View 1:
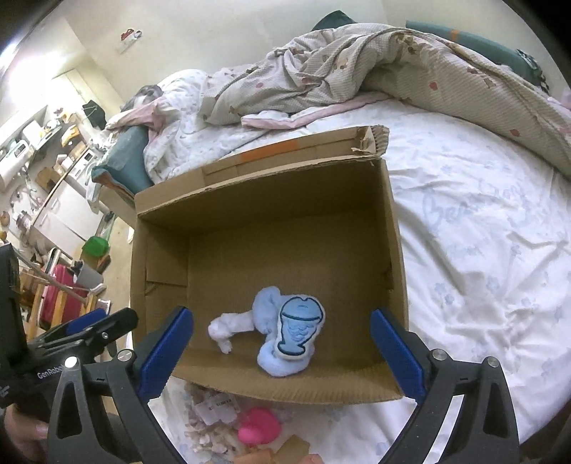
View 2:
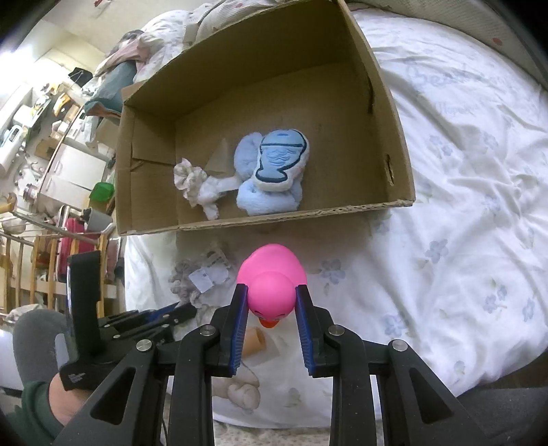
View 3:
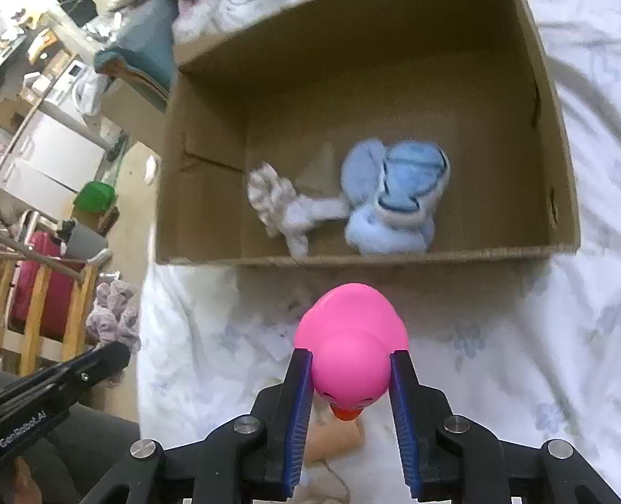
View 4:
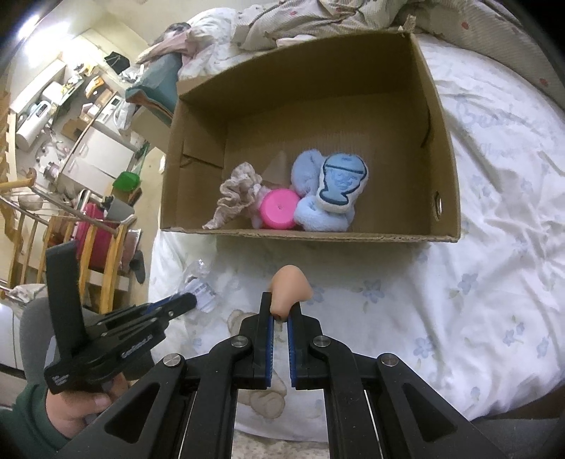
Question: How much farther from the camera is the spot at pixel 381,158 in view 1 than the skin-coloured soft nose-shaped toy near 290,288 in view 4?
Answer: 3.3cm.

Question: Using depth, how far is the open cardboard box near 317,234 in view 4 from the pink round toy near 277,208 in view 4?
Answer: About 8.8cm.

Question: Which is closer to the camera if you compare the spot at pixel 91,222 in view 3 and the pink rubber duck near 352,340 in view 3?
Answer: The pink rubber duck near 352,340 in view 3.

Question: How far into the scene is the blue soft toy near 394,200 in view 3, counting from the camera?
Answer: About 19.5cm.

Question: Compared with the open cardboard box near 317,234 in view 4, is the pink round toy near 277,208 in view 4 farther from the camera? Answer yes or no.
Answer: Yes.

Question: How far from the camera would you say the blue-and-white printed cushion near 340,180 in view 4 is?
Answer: About 17.3cm.

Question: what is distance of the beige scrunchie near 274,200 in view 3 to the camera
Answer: About 26.5cm.

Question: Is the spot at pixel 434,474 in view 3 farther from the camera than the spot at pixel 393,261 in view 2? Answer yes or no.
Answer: No.

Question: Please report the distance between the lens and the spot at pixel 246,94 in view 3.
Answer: About 32.6cm.

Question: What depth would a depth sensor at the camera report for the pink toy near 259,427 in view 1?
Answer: About 17.4cm.

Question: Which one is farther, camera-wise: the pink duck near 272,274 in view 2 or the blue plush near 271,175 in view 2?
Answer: The blue plush.

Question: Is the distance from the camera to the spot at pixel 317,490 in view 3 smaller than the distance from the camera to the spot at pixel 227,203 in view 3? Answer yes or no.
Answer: Yes.

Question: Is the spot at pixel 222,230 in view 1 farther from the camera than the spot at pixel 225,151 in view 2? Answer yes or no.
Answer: Yes.

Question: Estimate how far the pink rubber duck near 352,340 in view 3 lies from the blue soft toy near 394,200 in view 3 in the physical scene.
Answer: About 10.8cm.

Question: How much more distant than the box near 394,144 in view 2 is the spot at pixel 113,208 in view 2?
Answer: About 146.2cm.

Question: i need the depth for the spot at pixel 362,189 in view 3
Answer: About 24.1cm.

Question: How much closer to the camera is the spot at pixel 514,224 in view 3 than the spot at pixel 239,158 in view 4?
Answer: 8.7cm.

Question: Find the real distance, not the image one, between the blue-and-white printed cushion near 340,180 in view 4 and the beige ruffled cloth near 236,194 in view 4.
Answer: About 9.7cm.

